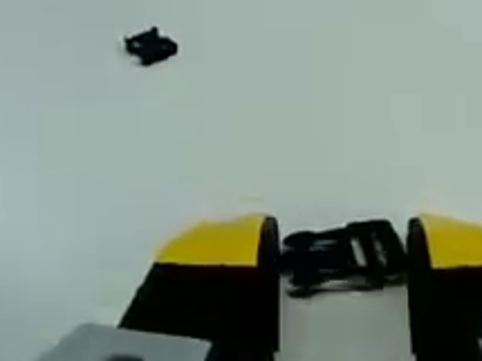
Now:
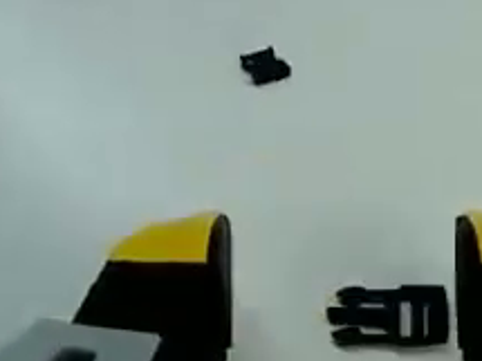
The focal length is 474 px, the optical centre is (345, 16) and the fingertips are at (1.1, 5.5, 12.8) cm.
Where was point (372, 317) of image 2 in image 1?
[325, 257]
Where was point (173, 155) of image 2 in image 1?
[71, 145]
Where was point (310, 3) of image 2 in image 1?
out of view
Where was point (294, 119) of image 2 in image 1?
[182, 97]
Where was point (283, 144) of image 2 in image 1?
[181, 119]
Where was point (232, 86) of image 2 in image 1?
[118, 69]
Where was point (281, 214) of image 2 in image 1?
[192, 186]
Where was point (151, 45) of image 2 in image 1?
[31, 41]
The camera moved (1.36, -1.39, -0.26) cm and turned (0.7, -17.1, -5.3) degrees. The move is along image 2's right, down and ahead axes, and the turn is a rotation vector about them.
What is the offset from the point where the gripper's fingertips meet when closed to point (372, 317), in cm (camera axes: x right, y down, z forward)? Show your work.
In image 1: (325, 257)
Lens distortion: too large to triangulate
Depth ≈ 10.9 cm
Right of the camera ≈ 0.7 cm
Down from the camera ≈ 8.1 cm
From the fingertips = (right, down, depth) - fingertips = (0.7, 8.1, 10.9) - (1.1, 5.5, 12.8) = (-0.4, 2.6, -1.9) cm
Between the fingers? no
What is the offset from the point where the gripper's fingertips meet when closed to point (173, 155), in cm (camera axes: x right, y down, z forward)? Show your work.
In image 1: (71, 145)
Lens distortion: too large to triangulate
Depth ≈ 18.7 cm
Right of the camera ≈ -7.3 cm
Down from the camera ≈ 6.0 cm
From the fingertips = (right, down, depth) - fingertips = (-7.3, 6.0, 18.7) - (1.1, 5.5, 12.8) = (-8.4, 0.5, 5.9) cm
Between the fingers? no
